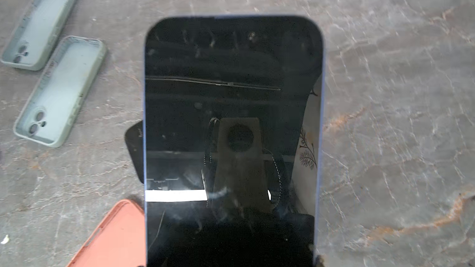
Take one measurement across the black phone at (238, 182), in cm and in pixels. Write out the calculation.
Real span ~ 6.0 cm
Endpoints: (145, 181), (292, 184)
Span in pixels = sqrt((292 - 145)**2 + (184 - 181)**2) = 147 px
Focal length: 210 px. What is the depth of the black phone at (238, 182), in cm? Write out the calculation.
Depth = focal length * real span / span in pixels = 210 * 6.0 / 147 = 8.6 cm
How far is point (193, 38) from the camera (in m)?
0.085
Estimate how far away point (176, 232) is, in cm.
8.9
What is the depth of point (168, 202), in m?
0.089
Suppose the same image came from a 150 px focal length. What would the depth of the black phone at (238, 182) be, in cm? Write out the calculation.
Depth = focal length * real span / span in pixels = 150 * 6.0 / 147 = 6.1 cm
